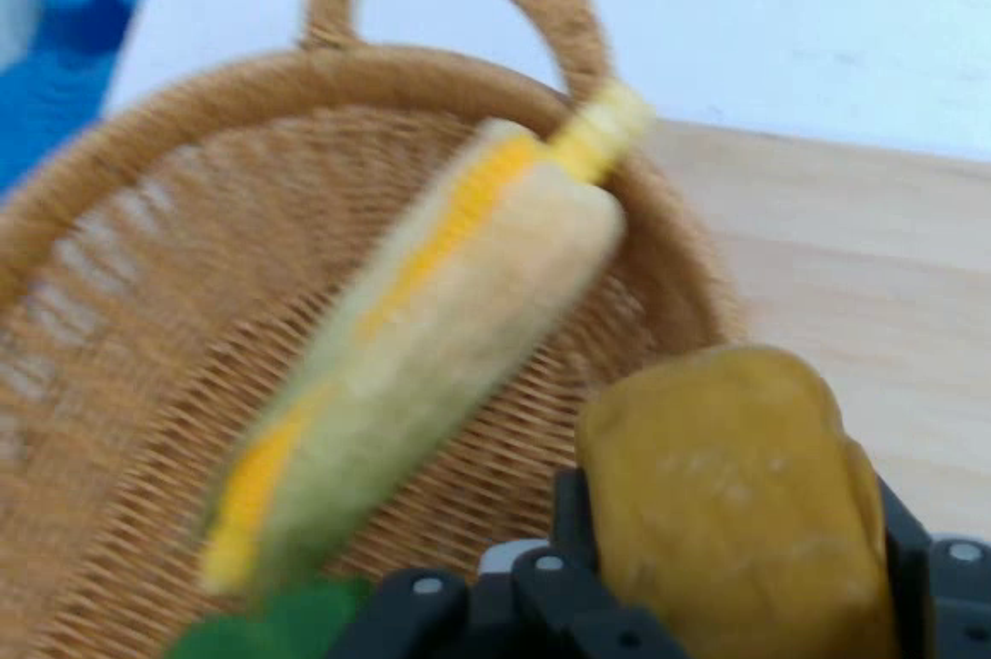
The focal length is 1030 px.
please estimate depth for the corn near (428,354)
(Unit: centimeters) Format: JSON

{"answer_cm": 29.8}

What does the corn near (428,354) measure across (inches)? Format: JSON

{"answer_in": 2.1}

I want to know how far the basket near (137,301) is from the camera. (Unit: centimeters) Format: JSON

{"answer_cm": 37.3}

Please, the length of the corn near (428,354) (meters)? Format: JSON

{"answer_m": 0.204}

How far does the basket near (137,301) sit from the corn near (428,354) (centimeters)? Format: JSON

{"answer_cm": 13.7}

